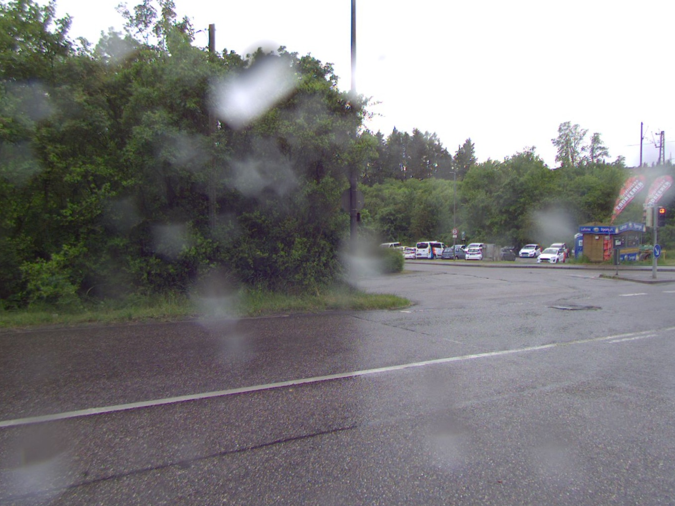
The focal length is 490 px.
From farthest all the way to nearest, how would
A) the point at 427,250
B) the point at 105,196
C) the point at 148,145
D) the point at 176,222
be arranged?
the point at 427,250 → the point at 176,222 → the point at 105,196 → the point at 148,145

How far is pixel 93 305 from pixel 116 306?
54 cm

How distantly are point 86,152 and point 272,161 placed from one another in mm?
4098

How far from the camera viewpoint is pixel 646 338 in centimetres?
797

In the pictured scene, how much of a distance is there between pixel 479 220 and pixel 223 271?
212 feet

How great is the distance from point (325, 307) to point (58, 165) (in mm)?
5886

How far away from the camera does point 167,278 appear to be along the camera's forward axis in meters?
11.5

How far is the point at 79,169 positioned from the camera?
34.2 feet

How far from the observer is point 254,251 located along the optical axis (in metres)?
10.9

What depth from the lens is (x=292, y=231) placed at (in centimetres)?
1299

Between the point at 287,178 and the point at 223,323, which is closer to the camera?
the point at 223,323

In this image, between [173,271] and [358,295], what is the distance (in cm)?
439

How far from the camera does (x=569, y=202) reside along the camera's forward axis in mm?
61393

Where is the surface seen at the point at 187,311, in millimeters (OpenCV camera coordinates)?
(-2774, 1030, 8982)

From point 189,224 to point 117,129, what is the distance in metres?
2.48

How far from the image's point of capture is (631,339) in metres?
7.69

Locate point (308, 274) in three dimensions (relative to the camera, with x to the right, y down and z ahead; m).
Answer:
(-0.69, 0.48, 11.46)

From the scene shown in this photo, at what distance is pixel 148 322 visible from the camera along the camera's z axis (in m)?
8.34

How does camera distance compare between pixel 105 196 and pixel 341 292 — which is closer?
pixel 105 196

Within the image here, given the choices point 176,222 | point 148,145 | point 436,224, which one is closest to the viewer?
point 148,145

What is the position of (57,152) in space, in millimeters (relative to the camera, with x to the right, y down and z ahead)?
(-6003, -2053, 10179)

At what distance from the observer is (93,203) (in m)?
8.96

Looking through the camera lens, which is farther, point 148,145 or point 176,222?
point 176,222
